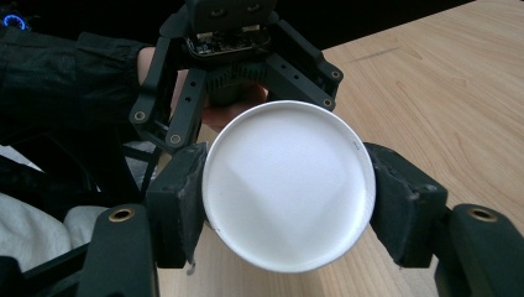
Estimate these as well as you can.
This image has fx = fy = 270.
<question>i wonder if the paper cup at pixel (x=288, y=182) is wider than 40 mm
1. Yes
2. No</question>
<answer>1</answer>
